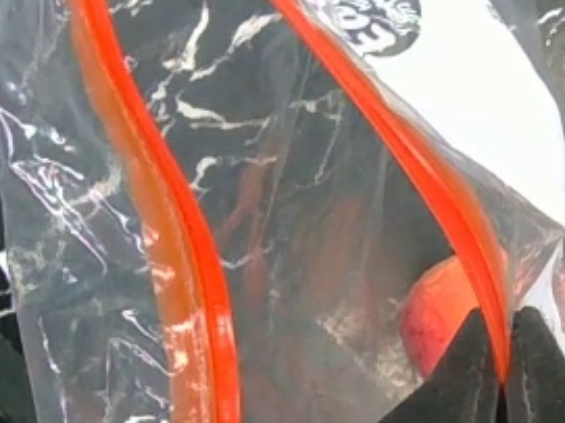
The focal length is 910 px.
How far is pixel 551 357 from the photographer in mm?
114

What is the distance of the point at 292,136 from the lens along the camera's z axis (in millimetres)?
391

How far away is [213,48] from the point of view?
39.9cm

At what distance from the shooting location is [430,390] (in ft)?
0.343

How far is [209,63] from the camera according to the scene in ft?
1.312

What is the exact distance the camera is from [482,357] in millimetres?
116
